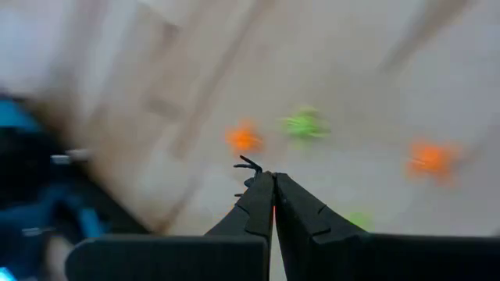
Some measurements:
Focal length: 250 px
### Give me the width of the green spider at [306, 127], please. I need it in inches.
1.1 inches

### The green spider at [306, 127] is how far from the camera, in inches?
7.4 inches

